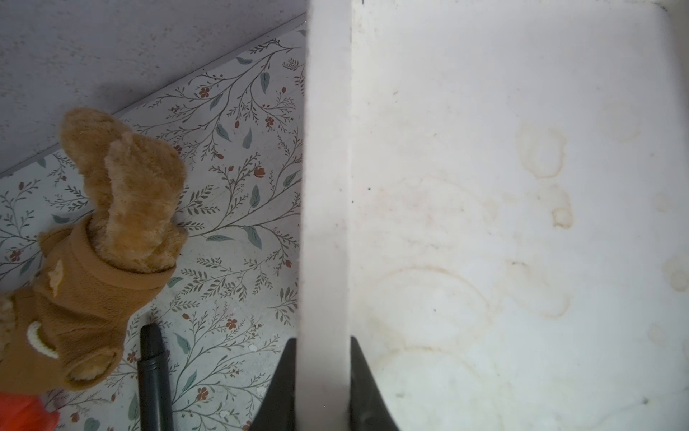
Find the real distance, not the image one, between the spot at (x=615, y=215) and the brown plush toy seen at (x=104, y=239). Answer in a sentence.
Taking depth into account, the spot at (x=615, y=215) and the brown plush toy seen at (x=104, y=239) are 38.7 centimeters apart.
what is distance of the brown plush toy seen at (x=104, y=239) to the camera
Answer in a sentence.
Along the camera's viewing axis, the brown plush toy seen at (x=104, y=239) is 24.6 centimeters out.
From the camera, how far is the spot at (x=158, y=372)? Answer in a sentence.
The camera is separated from the spot at (x=158, y=372) by 29.4 centimeters.
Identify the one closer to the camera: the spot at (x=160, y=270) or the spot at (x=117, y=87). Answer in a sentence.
Looking at the spot at (x=160, y=270) and the spot at (x=117, y=87), what sits nearer the lens is the spot at (x=160, y=270).
